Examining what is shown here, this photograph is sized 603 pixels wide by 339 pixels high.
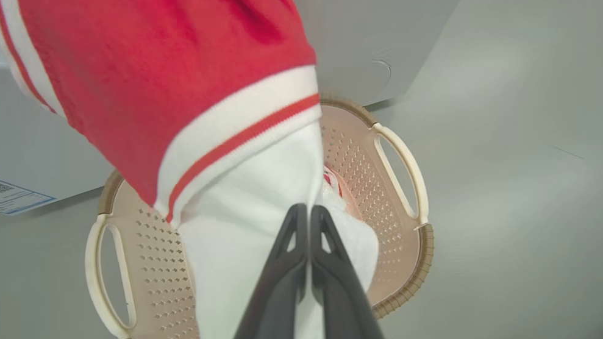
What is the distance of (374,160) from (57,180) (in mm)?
357

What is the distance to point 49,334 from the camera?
370 millimetres

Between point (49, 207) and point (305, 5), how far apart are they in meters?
0.431

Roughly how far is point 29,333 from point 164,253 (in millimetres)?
226

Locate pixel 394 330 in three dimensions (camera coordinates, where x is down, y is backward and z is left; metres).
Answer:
(0.202, -0.358, -0.117)

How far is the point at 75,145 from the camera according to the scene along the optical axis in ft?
1.003

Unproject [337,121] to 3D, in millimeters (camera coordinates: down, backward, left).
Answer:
(-53, -330, -40)

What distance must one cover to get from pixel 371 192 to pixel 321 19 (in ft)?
0.614

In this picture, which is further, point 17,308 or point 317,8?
point 17,308

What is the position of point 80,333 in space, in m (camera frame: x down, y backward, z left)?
(0.210, -0.372, 0.283)

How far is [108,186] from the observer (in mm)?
277

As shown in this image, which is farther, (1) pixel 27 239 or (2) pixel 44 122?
(1) pixel 27 239

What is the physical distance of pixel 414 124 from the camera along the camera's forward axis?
0.460m

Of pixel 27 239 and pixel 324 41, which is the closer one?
pixel 324 41

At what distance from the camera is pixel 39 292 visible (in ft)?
1.262

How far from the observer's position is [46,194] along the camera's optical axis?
360 millimetres

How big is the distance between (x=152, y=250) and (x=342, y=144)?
24.3 centimetres

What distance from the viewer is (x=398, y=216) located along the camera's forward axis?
296 mm

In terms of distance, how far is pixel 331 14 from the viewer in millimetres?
253

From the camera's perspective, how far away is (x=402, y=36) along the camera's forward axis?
1.020 ft

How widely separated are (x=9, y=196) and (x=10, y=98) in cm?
18.0
